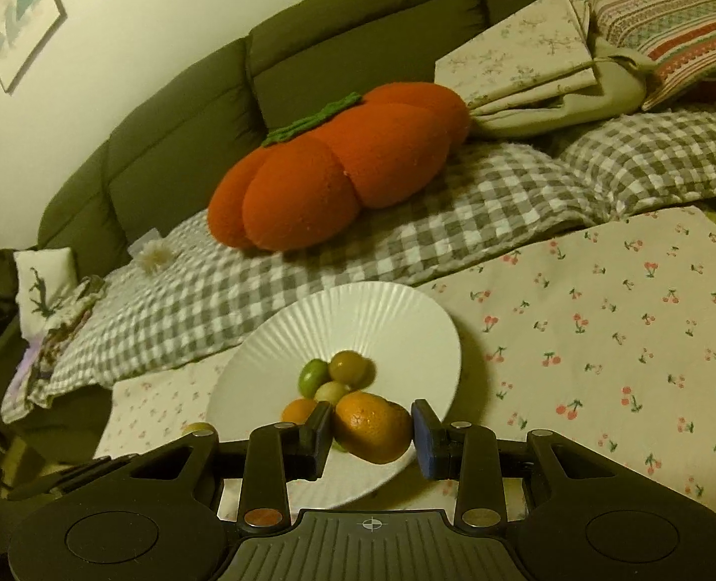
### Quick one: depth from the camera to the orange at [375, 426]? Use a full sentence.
The distance from the camera to the orange at [375, 426] is 121 millimetres.

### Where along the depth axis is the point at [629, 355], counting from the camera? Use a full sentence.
In camera coordinates, the point at [629, 355] has a depth of 202 millimetres.

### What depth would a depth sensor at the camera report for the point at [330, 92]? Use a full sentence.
Seen from the camera, the point at [330, 92] lies at a depth of 764 millimetres.

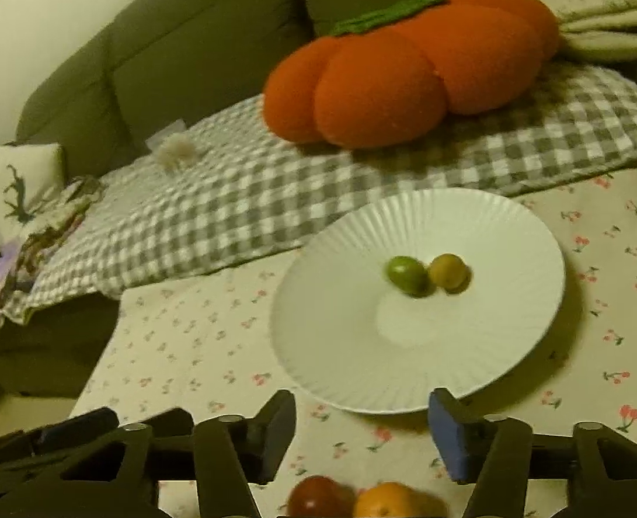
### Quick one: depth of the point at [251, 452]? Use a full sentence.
The distance from the camera to the point at [251, 452] is 92 millimetres.

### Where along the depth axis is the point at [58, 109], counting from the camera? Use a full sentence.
In camera coordinates, the point at [58, 109] has a depth of 1129 millimetres.

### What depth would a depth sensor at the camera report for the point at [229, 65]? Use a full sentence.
Seen from the camera, the point at [229, 65] lies at a depth of 910 millimetres.

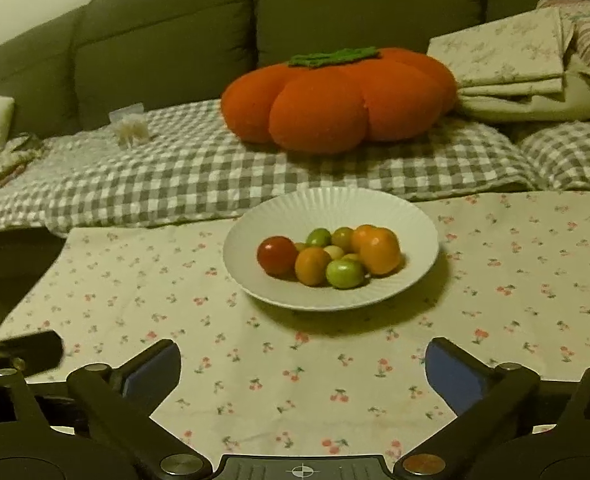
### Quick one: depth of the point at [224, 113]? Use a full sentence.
The distance from the camera to the point at [224, 113] is 579 millimetres.

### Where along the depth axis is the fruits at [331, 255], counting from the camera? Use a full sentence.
In camera coordinates, the fruits at [331, 255] have a depth of 406 millimetres.

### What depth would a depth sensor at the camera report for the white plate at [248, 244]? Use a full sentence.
Seen from the camera, the white plate at [248, 244] lies at a depth of 427 millimetres.

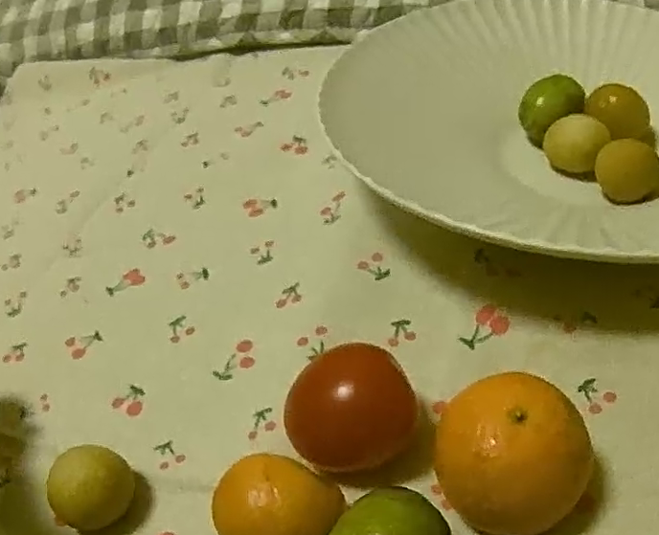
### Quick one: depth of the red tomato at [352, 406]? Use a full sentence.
The distance from the camera to the red tomato at [352, 406] is 186 millimetres.

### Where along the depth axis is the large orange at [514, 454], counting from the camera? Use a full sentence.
In camera coordinates, the large orange at [514, 454] has a depth of 161 millimetres.

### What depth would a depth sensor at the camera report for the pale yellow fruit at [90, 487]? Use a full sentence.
Seen from the camera, the pale yellow fruit at [90, 487] lies at a depth of 194 millimetres.

